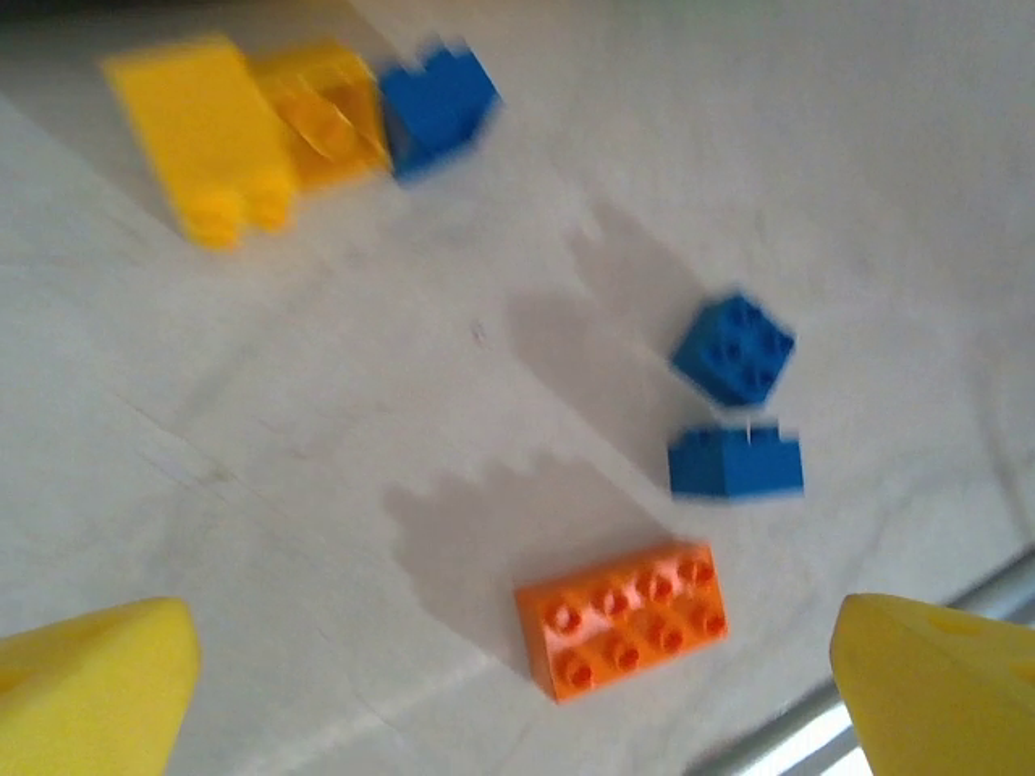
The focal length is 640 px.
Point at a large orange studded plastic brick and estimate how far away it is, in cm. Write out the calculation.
Position in the image: (602, 623)
Endpoints: (527, 649), (719, 590)
Span in pixels = sqrt((719 - 527)^2 + (649 - 590)^2) = 201 px
True span: about 6.5 cm
Depth = focal length * true span / span in pixels = 640 * 6.5 / 201 = 20.7 cm
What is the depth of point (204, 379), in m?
0.183
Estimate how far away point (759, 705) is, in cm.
22.9
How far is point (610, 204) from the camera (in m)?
0.232
